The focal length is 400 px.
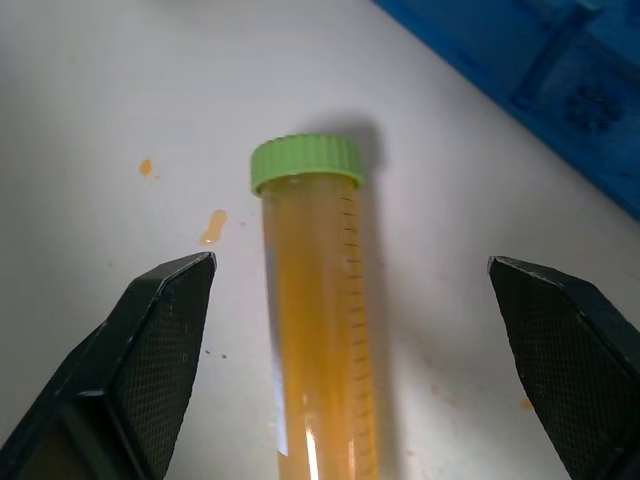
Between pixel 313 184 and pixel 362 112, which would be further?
pixel 362 112

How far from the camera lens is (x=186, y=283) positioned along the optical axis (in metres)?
0.080

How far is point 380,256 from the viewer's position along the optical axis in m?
0.139

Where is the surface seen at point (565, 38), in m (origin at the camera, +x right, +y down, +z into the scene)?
(0.063, -0.051, 0.099)

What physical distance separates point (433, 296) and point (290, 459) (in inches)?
2.67

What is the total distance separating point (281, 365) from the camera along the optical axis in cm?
11.8

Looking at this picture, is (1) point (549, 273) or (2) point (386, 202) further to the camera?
(2) point (386, 202)

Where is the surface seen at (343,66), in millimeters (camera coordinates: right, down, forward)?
(10, -67, 152)

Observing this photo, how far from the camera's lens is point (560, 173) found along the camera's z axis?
0.438 feet

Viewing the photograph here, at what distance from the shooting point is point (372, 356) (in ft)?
0.441

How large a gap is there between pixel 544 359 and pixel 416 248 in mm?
64

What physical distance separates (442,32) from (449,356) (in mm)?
108

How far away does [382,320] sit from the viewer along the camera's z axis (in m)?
0.135

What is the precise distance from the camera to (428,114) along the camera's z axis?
143 mm

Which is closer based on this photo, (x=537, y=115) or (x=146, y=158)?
(x=537, y=115)

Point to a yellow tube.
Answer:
(316,310)

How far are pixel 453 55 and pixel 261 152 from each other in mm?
74

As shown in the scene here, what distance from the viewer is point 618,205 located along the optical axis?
12.9 cm
